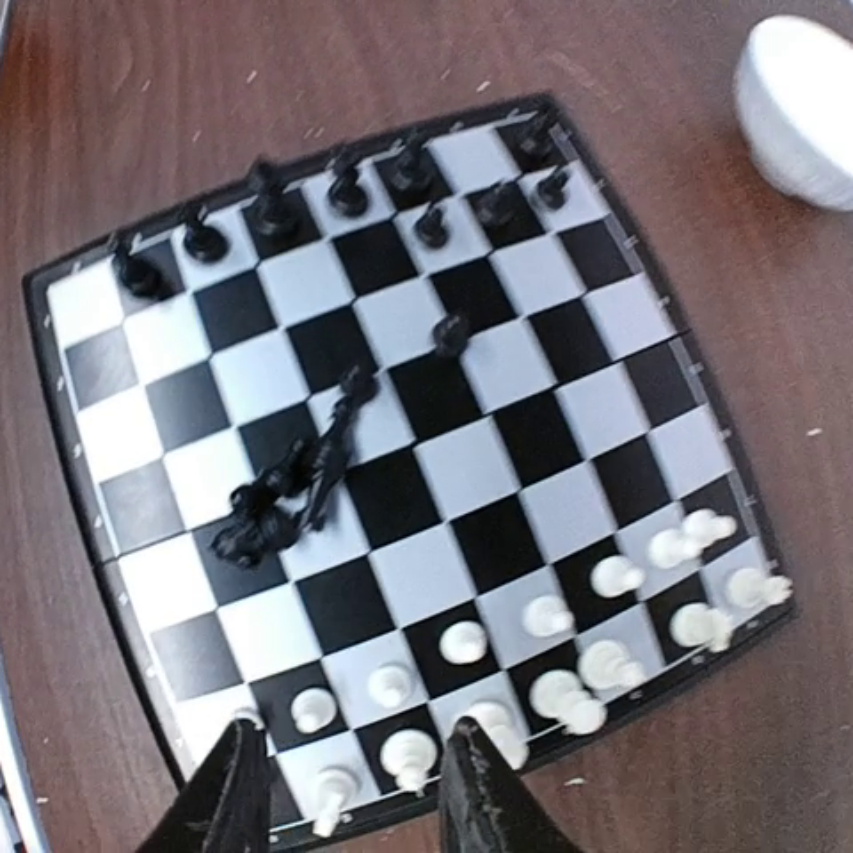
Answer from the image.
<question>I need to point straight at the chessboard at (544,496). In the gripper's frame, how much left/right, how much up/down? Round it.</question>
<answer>Right 8 centimetres / down 3 centimetres</answer>
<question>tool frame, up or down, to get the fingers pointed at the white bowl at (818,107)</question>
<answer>Up</answer>
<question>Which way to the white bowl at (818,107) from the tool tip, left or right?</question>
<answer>Right</answer>
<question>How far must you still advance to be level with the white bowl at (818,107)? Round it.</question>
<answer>20 centimetres</answer>
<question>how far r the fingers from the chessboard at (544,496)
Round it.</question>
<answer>16 centimetres</answer>
